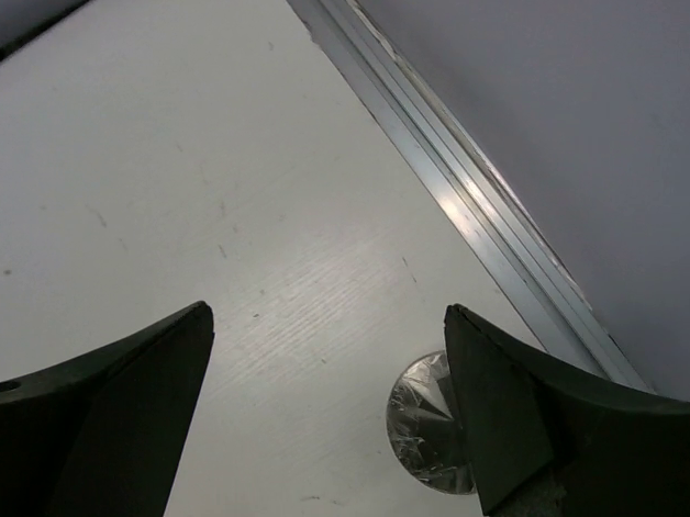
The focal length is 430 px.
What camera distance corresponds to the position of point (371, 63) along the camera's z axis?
0.44 m

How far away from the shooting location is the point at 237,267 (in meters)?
0.40

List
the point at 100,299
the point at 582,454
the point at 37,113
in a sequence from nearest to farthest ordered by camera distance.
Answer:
1. the point at 582,454
2. the point at 100,299
3. the point at 37,113

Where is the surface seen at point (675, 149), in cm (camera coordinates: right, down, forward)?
(18.3, -6.0, 23.6)

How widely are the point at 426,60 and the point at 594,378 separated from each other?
0.40 metres

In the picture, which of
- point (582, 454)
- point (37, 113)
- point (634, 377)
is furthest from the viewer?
point (37, 113)

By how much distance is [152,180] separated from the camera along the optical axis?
426 mm

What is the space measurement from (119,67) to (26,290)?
0.814ft

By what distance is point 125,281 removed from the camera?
1.352 feet

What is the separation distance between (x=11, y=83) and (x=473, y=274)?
0.52 m

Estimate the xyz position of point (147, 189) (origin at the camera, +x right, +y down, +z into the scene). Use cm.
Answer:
(-19.5, -6.8, 42.5)

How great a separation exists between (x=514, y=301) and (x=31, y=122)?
1.710ft

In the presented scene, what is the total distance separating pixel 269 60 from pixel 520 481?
43.7 cm

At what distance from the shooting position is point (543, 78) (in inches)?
11.51

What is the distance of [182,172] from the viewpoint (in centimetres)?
42.3

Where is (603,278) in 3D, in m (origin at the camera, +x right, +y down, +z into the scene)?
(0.211, 0.016, 0.346)

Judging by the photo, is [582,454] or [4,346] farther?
[4,346]

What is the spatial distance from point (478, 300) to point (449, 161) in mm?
137

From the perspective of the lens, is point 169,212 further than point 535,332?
Yes

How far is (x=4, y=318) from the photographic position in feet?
1.39

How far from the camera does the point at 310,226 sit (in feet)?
1.30

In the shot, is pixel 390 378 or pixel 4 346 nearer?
pixel 390 378

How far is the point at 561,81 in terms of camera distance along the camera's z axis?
28.0 centimetres
